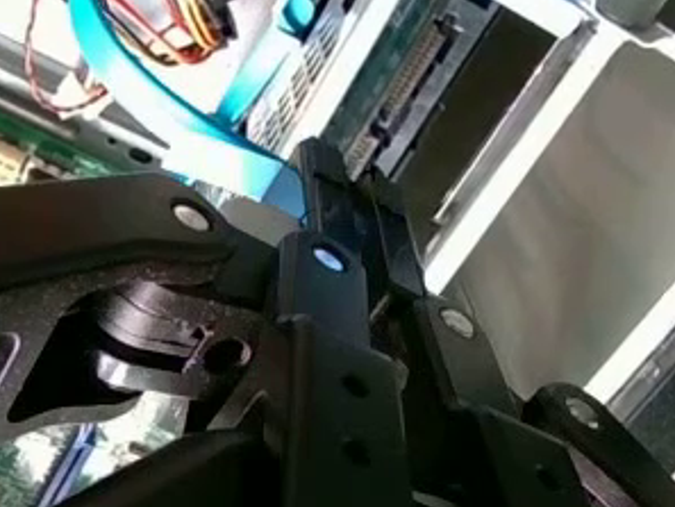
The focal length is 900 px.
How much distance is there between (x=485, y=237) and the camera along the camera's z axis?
1.061 ft

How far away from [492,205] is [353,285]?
7.3 centimetres

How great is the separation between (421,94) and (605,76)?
13.3 centimetres

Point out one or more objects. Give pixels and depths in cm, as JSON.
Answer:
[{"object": "disk", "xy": [428, 73], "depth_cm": 17.3}]

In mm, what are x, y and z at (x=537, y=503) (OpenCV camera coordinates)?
(20, 25, 91)

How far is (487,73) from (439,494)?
3.85 inches

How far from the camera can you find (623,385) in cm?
19.2

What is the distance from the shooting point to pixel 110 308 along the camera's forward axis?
10.6 centimetres

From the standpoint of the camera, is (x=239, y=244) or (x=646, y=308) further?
(x=646, y=308)

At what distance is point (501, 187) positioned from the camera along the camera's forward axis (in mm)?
184

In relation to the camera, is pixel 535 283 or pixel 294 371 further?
pixel 535 283

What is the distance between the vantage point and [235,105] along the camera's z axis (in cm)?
25.0

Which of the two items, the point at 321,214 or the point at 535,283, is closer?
the point at 321,214

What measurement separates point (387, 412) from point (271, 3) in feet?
0.744

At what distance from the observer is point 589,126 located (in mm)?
285

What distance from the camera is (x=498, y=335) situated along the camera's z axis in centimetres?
28.7

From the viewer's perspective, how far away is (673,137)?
0.239m

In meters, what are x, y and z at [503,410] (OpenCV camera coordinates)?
(0.021, 0.020, 0.113)
